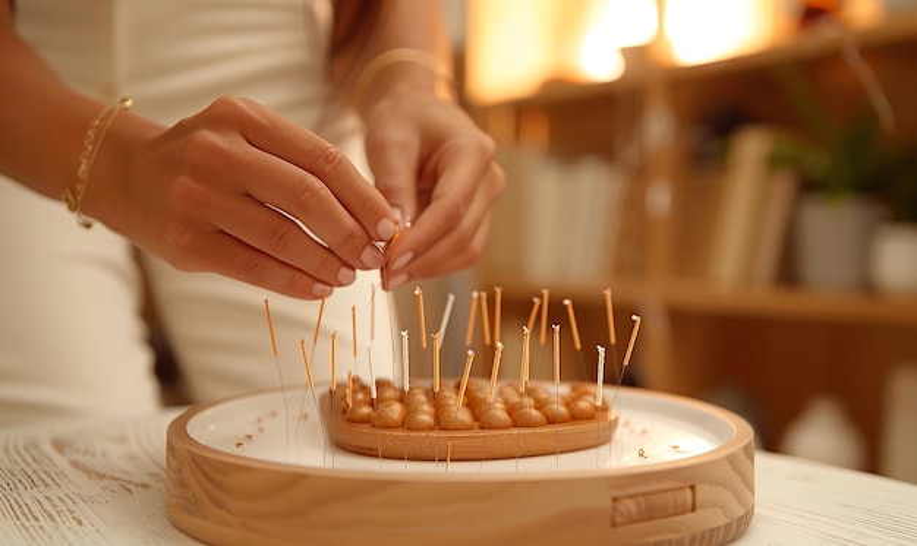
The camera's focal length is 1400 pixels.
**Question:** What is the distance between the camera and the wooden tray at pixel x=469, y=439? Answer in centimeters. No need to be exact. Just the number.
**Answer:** 69

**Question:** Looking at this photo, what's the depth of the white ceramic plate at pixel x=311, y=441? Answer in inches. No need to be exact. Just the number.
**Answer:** 30

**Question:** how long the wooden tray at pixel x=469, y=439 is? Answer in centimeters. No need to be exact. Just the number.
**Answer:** 14

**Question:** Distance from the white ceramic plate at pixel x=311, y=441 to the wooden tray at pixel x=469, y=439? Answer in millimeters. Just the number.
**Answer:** 103

